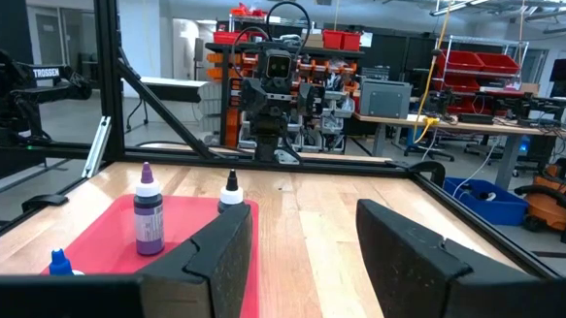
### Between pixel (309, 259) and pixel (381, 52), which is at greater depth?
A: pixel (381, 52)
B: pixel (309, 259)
A

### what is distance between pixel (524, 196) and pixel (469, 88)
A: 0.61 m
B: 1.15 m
B

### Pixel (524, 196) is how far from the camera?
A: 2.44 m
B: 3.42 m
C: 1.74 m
A

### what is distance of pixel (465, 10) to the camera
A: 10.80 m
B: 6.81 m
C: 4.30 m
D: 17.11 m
C

